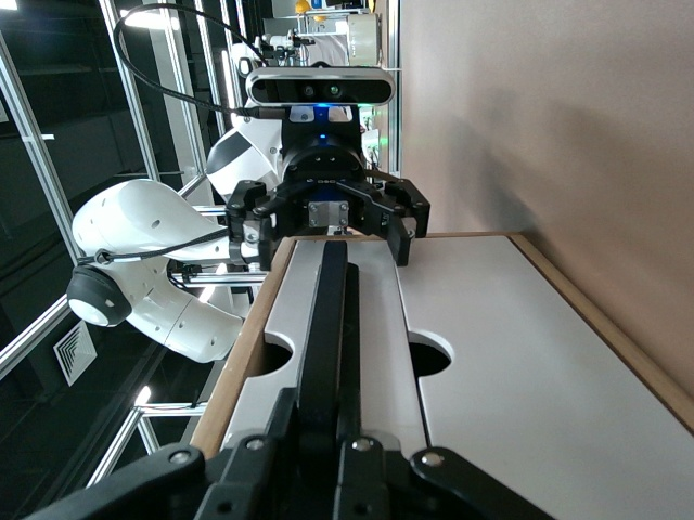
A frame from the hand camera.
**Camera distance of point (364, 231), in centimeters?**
31.6 cm

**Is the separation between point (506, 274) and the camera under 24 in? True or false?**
true

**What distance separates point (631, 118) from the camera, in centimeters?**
19.7 cm

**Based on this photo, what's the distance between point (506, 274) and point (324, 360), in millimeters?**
153 mm

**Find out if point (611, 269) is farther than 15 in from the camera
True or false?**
false

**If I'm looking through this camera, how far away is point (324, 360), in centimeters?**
16.4 cm

